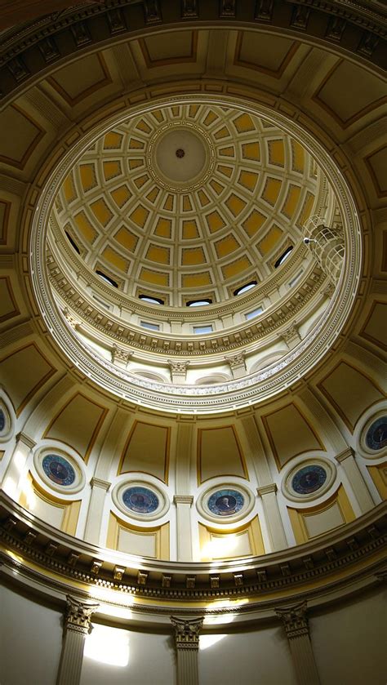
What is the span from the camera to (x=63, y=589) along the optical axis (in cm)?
1423

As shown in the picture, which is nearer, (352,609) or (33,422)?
(352,609)

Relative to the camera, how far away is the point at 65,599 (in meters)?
14.0

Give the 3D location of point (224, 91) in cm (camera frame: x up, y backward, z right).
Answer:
(751, -1548, 94)

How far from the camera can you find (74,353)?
1884 centimetres

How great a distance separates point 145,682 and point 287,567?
4949mm

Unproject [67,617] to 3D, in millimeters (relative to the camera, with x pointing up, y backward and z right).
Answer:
(-7321, -13750, -3356)

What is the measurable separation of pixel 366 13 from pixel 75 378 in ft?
45.3

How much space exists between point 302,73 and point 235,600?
15.4 metres

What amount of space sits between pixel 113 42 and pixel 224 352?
1530 centimetres

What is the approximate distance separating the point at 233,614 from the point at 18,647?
5.96m

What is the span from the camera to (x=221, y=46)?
46.1ft

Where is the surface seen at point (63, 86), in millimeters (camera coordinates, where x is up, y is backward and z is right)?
(7073, -14258, -3593)

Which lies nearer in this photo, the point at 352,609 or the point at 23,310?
the point at 352,609

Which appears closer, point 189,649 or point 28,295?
point 189,649

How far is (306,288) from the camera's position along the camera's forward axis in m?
23.8

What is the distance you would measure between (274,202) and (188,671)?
23.5 meters

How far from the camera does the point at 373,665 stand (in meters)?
12.8

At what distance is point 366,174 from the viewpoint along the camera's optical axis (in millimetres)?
15898

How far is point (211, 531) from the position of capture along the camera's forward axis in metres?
17.8

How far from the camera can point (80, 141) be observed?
52.5 feet
